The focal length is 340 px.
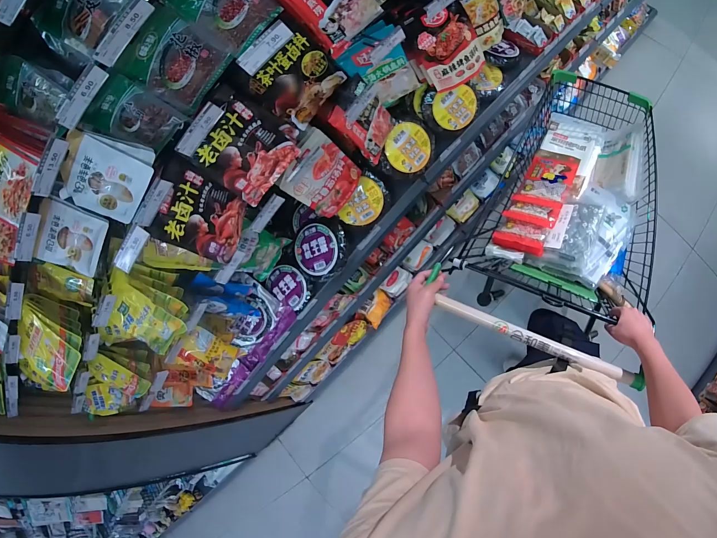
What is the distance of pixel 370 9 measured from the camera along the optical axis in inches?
21.14

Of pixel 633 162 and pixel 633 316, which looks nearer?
pixel 633 316

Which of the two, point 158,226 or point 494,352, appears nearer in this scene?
point 158,226

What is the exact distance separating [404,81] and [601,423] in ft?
2.890

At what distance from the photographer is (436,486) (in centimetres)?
29.9

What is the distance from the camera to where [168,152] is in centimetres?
59.6

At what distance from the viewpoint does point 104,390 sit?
77.9 cm

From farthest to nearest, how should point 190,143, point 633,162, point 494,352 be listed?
point 494,352, point 633,162, point 190,143

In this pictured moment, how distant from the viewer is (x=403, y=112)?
101.1 centimetres

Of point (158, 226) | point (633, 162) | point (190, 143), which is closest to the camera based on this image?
point (190, 143)

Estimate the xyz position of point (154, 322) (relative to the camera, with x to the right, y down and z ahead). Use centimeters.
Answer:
(-47.9, 12.5, 68.4)

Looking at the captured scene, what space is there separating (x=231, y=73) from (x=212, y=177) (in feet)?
0.723

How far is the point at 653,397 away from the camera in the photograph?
35.6 centimetres

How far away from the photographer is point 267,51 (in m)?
0.464

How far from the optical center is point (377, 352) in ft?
5.255

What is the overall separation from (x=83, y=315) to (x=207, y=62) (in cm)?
68.9

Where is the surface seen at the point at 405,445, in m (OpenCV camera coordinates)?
(0.064, 0.265, 0.457)

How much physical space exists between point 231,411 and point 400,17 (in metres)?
1.552

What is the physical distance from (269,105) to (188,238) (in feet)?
1.082

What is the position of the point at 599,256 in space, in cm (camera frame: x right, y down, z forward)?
(65.9, -3.2, 76.6)

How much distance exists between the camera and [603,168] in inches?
33.79

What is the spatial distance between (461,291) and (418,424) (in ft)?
3.648

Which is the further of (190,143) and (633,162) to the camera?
(633,162)
